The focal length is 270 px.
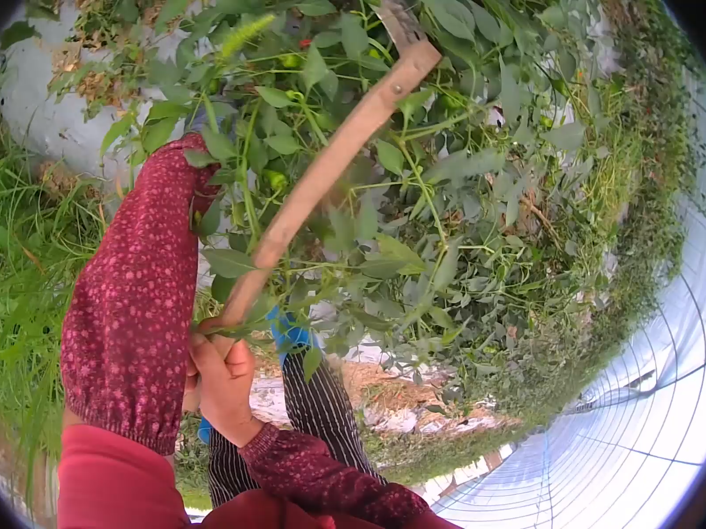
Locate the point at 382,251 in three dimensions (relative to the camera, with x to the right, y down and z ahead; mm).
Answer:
(30, -13, 272)

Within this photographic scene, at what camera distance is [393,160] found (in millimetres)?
213

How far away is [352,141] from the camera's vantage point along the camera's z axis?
0.660 ft

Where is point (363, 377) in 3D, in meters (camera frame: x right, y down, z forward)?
(0.046, 0.483, 1.092)

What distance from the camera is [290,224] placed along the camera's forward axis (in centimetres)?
21.1

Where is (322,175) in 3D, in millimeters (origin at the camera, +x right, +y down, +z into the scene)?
(-24, -70, 206)

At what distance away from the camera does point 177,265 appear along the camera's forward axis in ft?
0.580

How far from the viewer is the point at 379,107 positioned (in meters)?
0.194

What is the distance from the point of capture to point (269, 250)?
210 millimetres

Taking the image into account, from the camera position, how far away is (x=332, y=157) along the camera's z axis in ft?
0.664

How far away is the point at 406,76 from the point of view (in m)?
0.184

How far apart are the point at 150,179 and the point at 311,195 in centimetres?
14.5

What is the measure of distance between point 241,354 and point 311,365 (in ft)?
0.438

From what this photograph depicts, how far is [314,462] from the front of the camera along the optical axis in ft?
0.784
